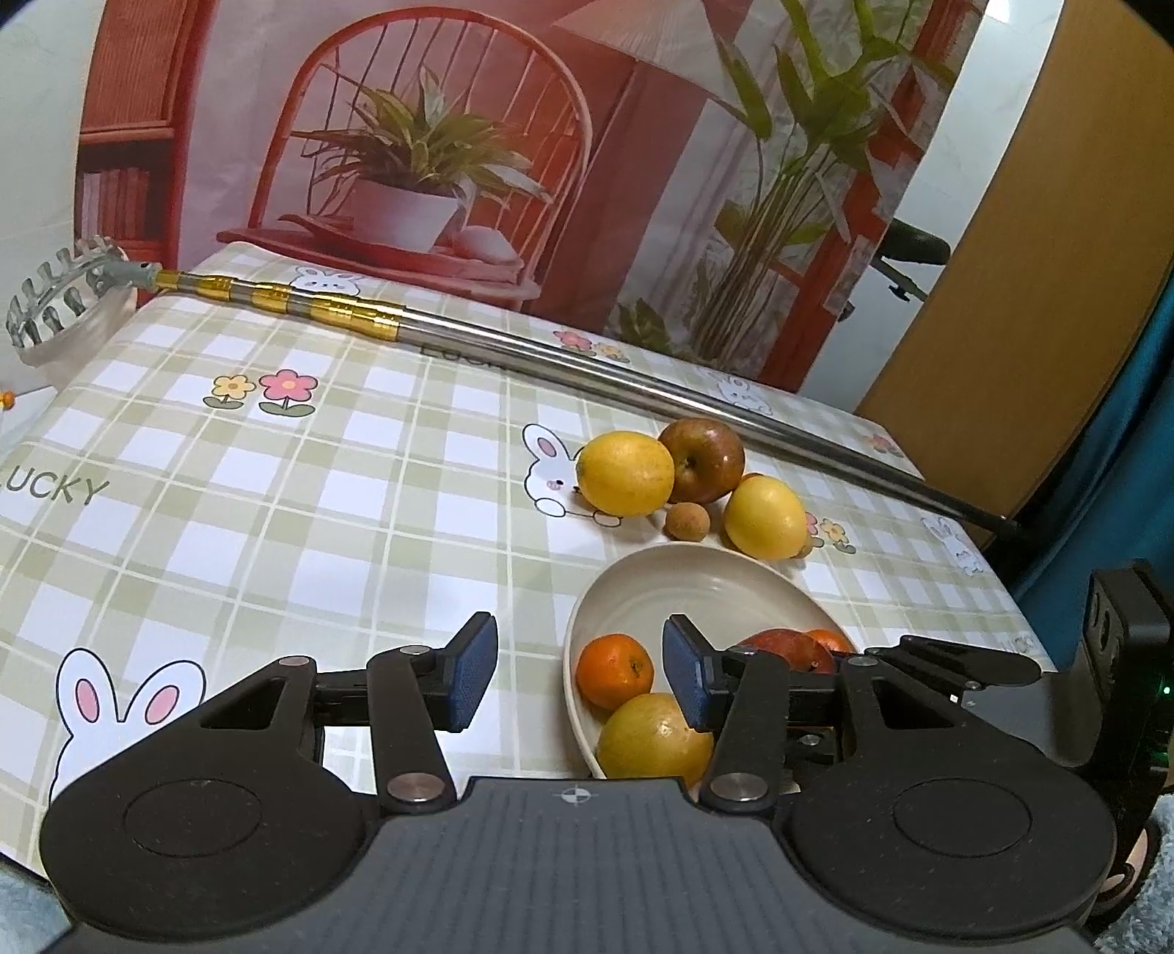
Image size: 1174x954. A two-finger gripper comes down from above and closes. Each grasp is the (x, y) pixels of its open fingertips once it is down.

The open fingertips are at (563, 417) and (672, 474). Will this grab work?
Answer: No

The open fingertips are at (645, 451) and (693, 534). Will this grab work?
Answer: No

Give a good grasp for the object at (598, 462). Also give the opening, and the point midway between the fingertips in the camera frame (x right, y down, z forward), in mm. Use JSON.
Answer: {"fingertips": [[559, 454], [680, 516]], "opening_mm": 87, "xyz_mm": [28, -6, 348]}

